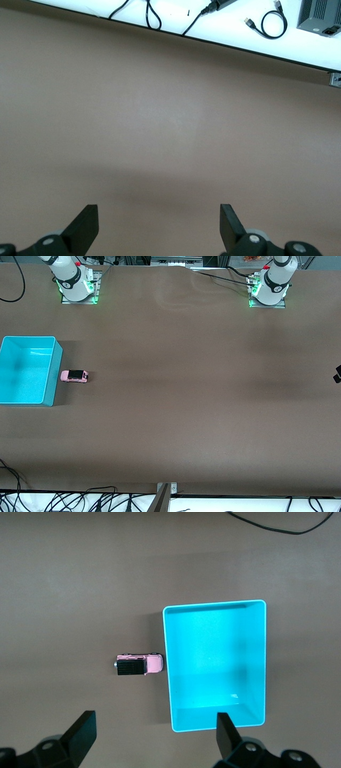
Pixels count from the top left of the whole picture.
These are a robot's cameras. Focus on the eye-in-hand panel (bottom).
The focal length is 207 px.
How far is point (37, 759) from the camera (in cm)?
9.6
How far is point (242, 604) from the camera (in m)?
0.565
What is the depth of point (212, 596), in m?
0.574
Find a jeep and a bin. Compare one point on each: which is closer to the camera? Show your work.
Jeep: pixel (138, 665), depth ≈ 55.1 cm
Bin: pixel (213, 604), depth ≈ 48.9 cm
Depths: 48.9 < 55.1
Closer: bin
